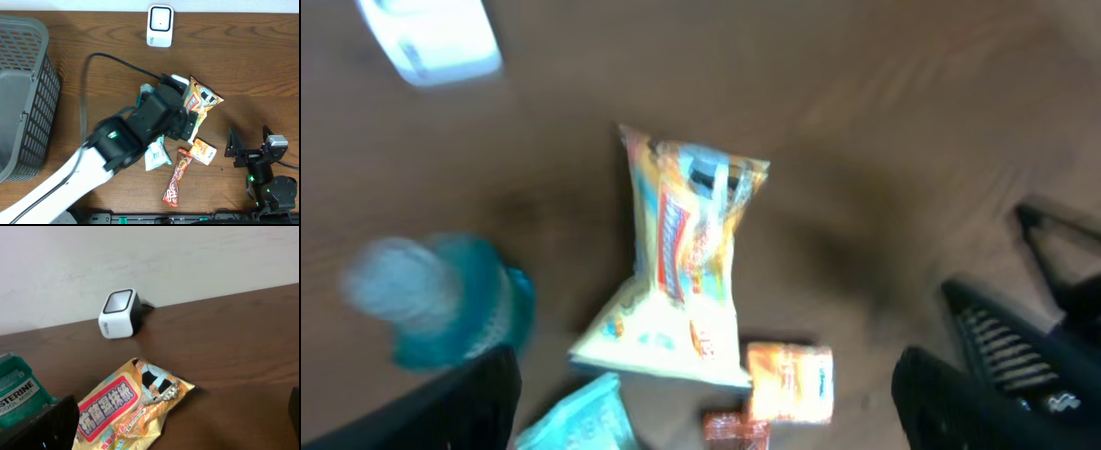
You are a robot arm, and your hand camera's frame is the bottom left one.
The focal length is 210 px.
**Question:** Is the teal mouthwash bottle at 8,395 on the left or right of the gripper as seen in the photo?
[A] right
[B] left
**Answer:** [B]

**Question:** Along the gripper's forward direction, how far do the fingertips have left to the teal mouthwash bottle at 8,395?
[A] 6.3 cm
[B] 13.2 cm
**Answer:** [B]

